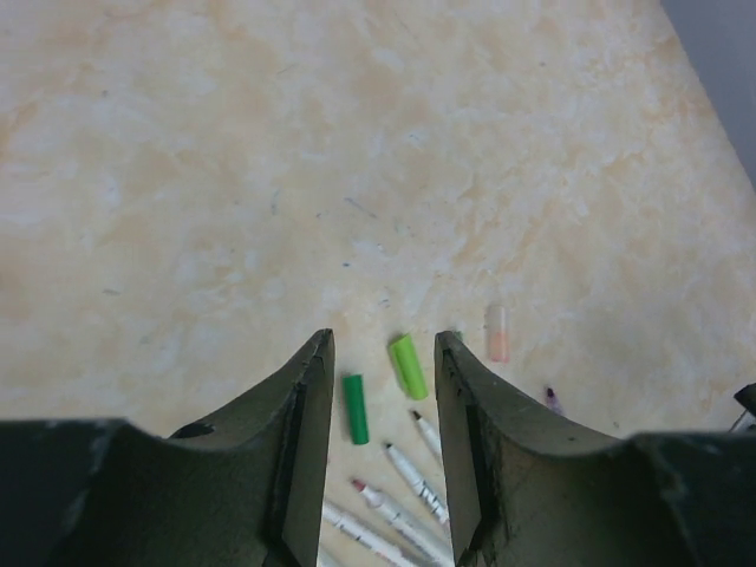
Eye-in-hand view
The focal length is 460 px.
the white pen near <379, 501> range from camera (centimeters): 27.9
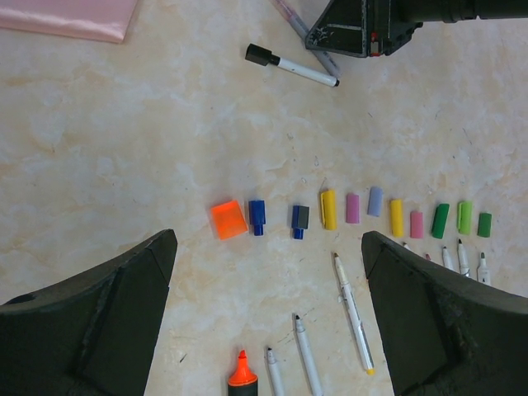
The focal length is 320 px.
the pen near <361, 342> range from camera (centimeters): 33.3
